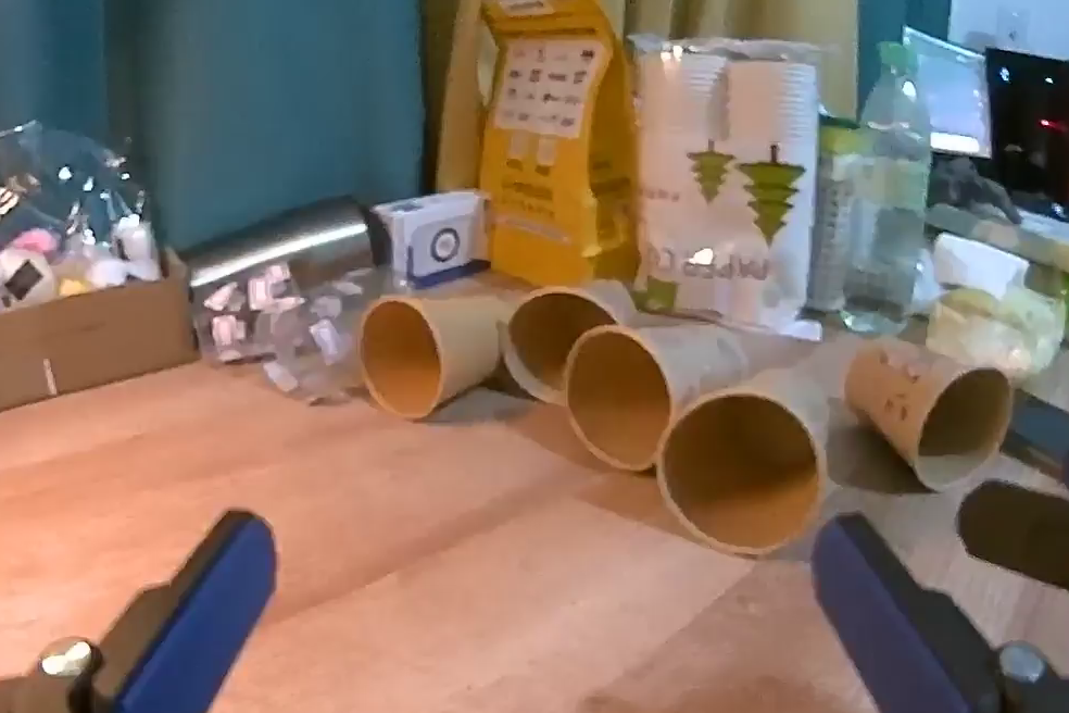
Looking at this photo, which side of the separate cup @ column 425, row 346 holds the paper cup @ column 968, row 404, right or left?
right
Which would a vertical shutter slit moving right-to-left across the frame expose last, the paper cup @ column 968, row 404 or the separate cup @ column 425, row 346?
the separate cup
